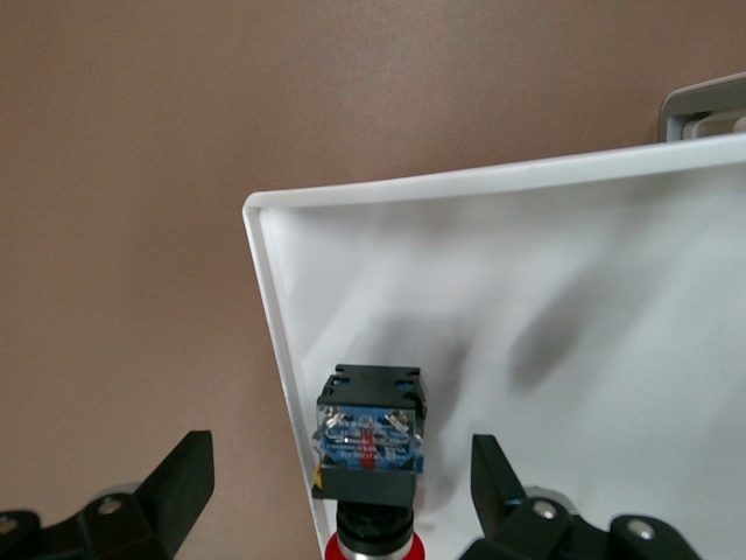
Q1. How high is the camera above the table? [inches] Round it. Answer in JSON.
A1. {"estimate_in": 12}

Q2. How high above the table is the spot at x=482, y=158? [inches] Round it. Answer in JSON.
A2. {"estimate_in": 0}

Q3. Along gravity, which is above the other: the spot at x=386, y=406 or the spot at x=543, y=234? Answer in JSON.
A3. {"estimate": "spot at x=386, y=406"}

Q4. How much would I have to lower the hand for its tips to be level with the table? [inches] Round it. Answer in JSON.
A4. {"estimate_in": 6}

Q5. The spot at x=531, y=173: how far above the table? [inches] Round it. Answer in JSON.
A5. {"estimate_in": 6}

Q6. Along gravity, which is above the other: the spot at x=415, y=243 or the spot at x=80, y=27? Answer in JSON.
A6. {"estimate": "spot at x=415, y=243"}

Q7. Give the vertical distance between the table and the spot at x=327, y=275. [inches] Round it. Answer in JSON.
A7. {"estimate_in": 4}

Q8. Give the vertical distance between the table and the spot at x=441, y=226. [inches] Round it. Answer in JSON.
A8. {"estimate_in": 4}

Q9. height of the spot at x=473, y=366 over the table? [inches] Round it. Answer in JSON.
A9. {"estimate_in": 4}

